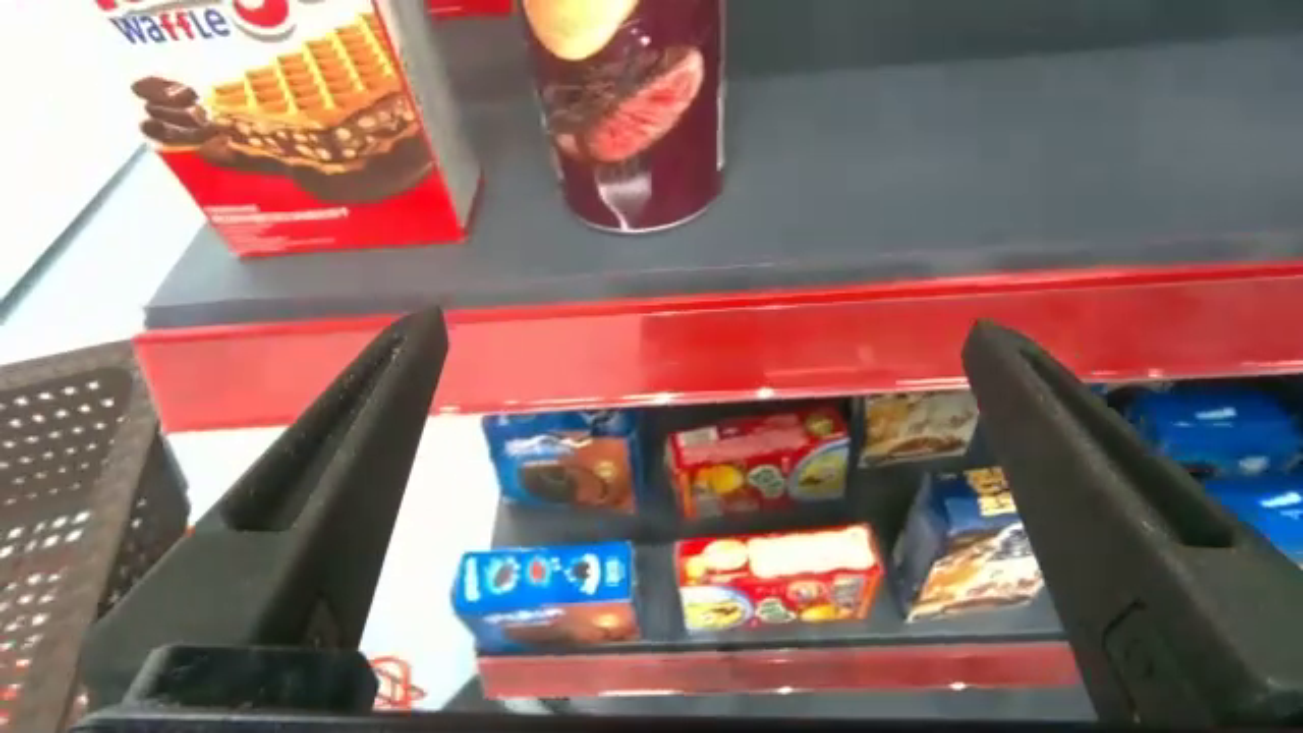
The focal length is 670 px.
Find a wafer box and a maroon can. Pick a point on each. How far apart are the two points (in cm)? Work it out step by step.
Wafer box: pixel (296, 115), depth ≈ 20.7 cm
Maroon can: pixel (626, 51), depth ≈ 19.3 cm
Gap in the image plane ≈ 10.5 cm
Depth gap = 20.7 - 19.3 = 1.4 cm
Total distance = √(gap in the image plane² + depth gap²) = √(10.5² + 1.4²) = 10.6 cm
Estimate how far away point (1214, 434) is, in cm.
44.8
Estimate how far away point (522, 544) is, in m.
0.562
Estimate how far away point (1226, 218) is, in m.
0.220
